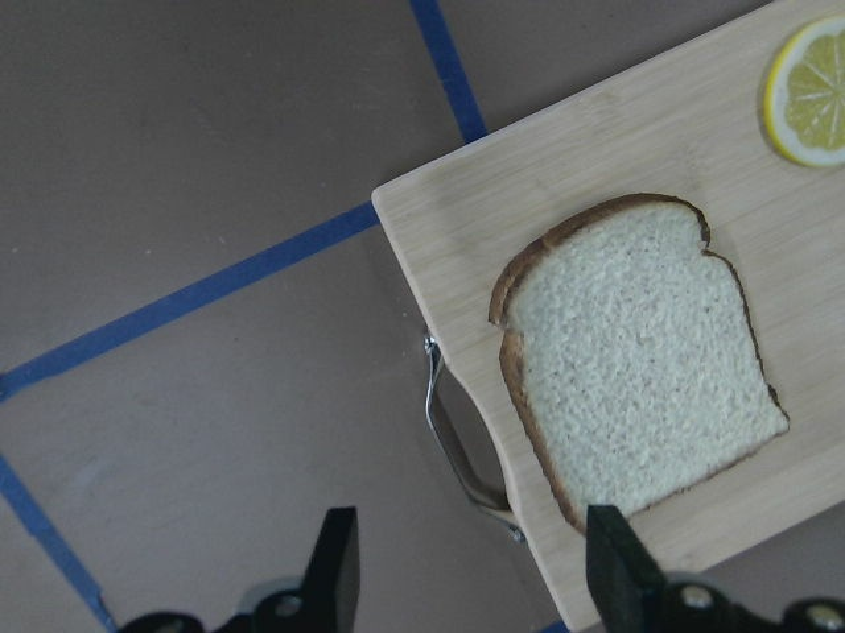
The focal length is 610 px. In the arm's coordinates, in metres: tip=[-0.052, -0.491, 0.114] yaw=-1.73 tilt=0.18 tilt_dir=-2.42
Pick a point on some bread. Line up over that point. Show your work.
Bread: at (631, 368)
Going straight down, the gripper lands at: (415, 388)
Gap right in the picture ≈ 0.091 m
Gap up in the picture ≈ 0.011 m
Picture right, in the arm's axes = (cos(yaw), sin(yaw)) = (cos(-1.73), sin(-1.73)) = (-0.159, -0.987)
Picture up, in the arm's axes = (-sin(yaw), cos(yaw)) = (0.987, -0.159)
Move = gap right * picture right + gap up * picture up = 0.091 * (-0.159, -0.987) + 0.011 * (0.987, -0.159) = (-0.004, -0.092) m
Goal = tip + move = (-0.052, -0.491) + (-0.004, -0.092) = (-0.056, -0.583) m
Length of the move = sqrt((-0.004)^2 + (-0.092)^2) = 0.092 m
Already lined up (within 0.02 m)? 0.092 >= 0.02, so no
